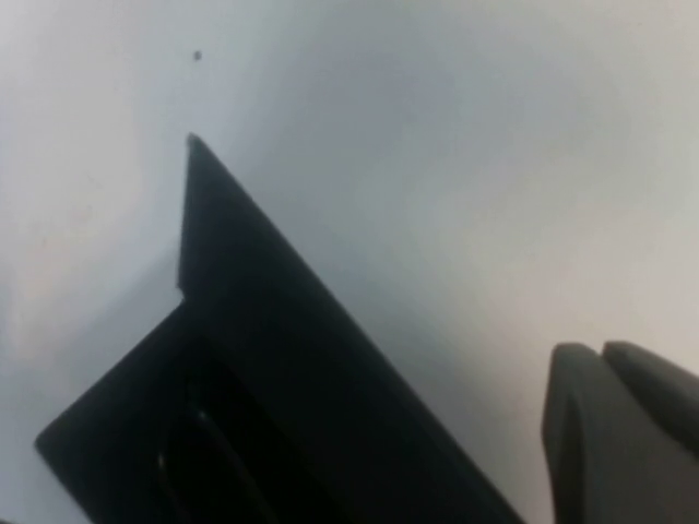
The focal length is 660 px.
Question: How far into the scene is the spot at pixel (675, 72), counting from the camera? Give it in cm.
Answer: Looking through the camera, the spot at pixel (675, 72) is about 21 cm away.

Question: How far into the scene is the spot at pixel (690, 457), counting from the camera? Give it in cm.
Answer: Looking through the camera, the spot at pixel (690, 457) is about 8 cm away.

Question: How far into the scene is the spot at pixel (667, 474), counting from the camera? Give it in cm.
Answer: Looking through the camera, the spot at pixel (667, 474) is about 8 cm away.

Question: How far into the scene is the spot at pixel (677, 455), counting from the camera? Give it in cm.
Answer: Looking through the camera, the spot at pixel (677, 455) is about 8 cm away.

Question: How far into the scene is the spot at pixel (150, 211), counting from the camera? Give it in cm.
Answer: Looking through the camera, the spot at pixel (150, 211) is about 27 cm away.

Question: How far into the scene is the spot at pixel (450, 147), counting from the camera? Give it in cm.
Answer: Looking through the camera, the spot at pixel (450, 147) is about 23 cm away.

